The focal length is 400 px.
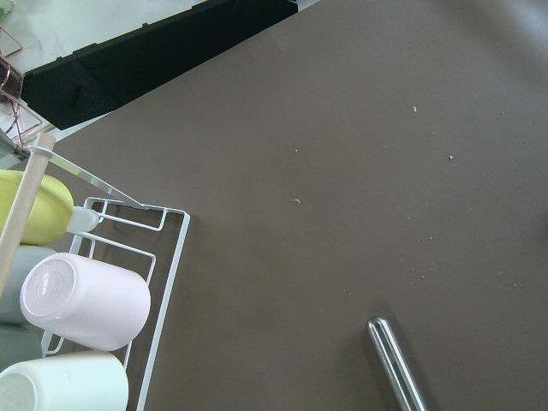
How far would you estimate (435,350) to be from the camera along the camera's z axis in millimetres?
391

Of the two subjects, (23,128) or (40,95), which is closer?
(40,95)

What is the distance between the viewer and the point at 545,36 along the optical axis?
0.470 metres

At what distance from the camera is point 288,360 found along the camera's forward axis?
409 mm

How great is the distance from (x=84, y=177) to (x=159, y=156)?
5.08 inches

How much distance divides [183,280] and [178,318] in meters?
0.041

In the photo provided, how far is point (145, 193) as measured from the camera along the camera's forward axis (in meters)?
0.489

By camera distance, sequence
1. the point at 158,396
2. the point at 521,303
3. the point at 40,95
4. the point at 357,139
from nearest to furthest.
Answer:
the point at 521,303, the point at 158,396, the point at 357,139, the point at 40,95

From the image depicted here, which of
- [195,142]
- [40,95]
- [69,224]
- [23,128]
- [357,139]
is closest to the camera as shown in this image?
[69,224]

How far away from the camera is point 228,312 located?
432mm

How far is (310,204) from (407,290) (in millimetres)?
138

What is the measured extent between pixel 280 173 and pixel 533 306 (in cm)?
29.3

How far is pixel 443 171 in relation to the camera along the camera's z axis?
441 millimetres

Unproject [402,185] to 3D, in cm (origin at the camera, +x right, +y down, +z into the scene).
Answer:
(14.2, -2.5, 44.3)

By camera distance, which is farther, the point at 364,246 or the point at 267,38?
the point at 267,38

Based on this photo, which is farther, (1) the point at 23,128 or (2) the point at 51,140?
(1) the point at 23,128

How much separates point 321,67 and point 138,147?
0.254 meters

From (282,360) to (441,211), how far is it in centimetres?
23.0

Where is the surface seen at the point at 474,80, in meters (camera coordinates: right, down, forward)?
(0.235, -0.149, 0.466)

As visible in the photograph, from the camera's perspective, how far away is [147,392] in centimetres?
42.0

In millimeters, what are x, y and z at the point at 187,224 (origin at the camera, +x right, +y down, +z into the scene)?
(-103, 20, 468)

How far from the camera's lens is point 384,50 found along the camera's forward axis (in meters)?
0.496

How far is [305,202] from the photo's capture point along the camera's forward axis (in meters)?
0.455
